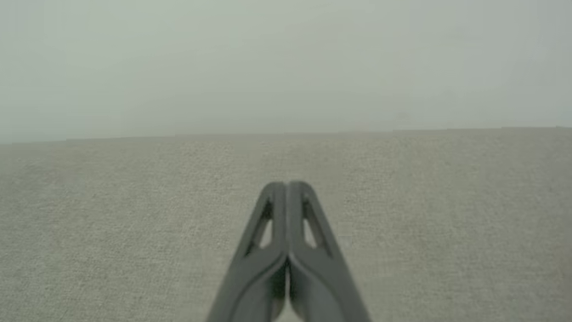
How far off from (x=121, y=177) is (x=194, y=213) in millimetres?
124

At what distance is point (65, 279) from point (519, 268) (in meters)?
0.34

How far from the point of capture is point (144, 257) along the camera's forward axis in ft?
1.09

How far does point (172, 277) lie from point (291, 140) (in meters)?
0.24

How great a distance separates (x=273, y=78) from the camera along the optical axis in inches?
26.55

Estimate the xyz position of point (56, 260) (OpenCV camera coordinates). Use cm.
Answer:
(-19.1, 8.2, 33.9)

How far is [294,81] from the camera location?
0.67 metres

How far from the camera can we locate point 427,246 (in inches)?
12.48

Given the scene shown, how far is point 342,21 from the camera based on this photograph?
618 mm

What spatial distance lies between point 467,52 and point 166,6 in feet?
1.50

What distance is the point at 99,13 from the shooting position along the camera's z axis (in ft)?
2.14

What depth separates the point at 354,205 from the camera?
36.5 cm

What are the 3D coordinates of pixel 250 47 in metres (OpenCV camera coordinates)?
(-0.056, -0.178, 0.652)

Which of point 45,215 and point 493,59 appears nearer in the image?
point 45,215

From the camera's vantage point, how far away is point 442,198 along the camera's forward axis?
36.7 centimetres

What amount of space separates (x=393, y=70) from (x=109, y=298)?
1.695ft

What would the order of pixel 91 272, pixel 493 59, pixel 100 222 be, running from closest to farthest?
pixel 91 272 < pixel 100 222 < pixel 493 59

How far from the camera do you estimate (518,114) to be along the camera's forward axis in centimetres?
65.8

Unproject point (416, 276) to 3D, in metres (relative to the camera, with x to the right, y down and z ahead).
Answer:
(0.093, 0.082, 0.293)

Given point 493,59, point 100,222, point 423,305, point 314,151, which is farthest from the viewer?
point 493,59

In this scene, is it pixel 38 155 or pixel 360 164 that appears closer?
pixel 360 164

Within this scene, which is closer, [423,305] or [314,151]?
[423,305]

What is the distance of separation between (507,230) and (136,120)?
0.62m
